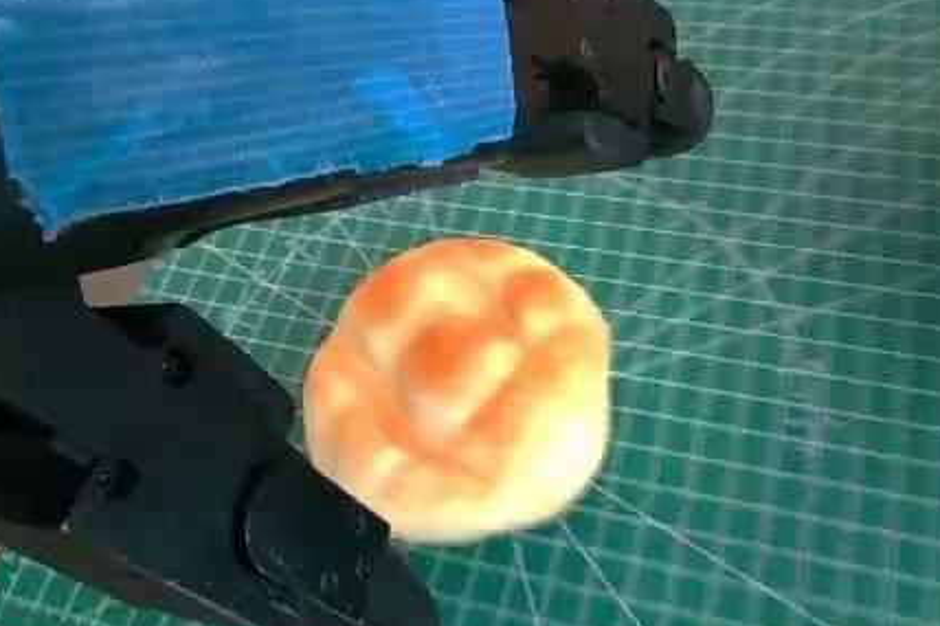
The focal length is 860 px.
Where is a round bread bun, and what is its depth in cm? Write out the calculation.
Pixel: (453, 383)
Edge pixels: (304, 390), (609, 390)
Apparent size = 609 - 304 = 305 px
Physical size ≈ 7.4 cm
Distance from the camera = focal length × physical size / apparent size = 860 × 7.4 / 305 = 20.9 cm
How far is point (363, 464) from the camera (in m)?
0.20
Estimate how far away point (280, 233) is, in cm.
28.0
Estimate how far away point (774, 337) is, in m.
0.23
